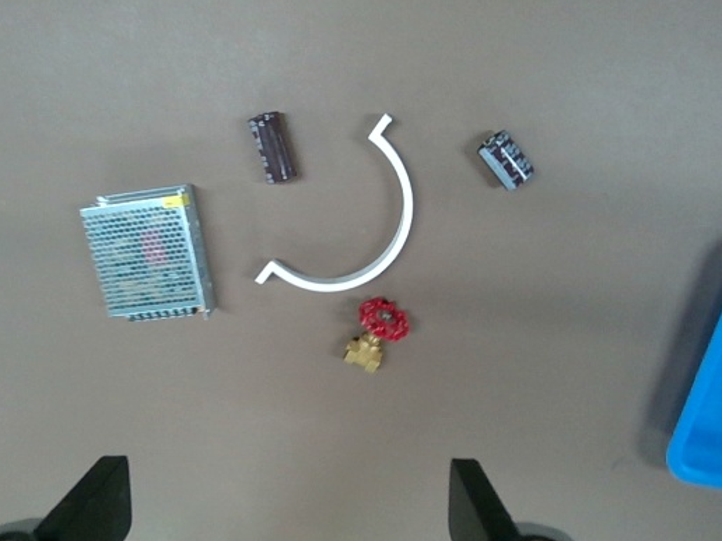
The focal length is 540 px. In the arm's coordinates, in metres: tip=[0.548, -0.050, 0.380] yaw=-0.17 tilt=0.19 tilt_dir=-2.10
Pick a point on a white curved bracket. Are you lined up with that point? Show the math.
White curved bracket: at (277, 269)
Going straight down, the gripper lands at: (337, 243)
Error right in the picture ≈ -0.058 m
Error up in the picture ≈ -0.020 m
Picture right, in the arm's axes = (cos(yaw), sin(yaw)) = (cos(-0.17), sin(-0.17)) = (0.986, -0.169)
Picture up, in the arm's axes = (-sin(yaw), cos(yaw)) = (0.169, 0.986)
Move = error right · picture right + error up · picture up = -0.058 · (0.986, -0.169) + (-0.020) · (0.169, 0.986) = (-0.061, -0.010) m
New position = tip + move = (0.548, -0.050) + (-0.061, -0.010) = (0.487, -0.060) m
Distance to move = √((-0.061)² + (-0.010)²) = 0.062 m
Lined up (within 0.02 m)? 0.062 ≥ 0.02, so no
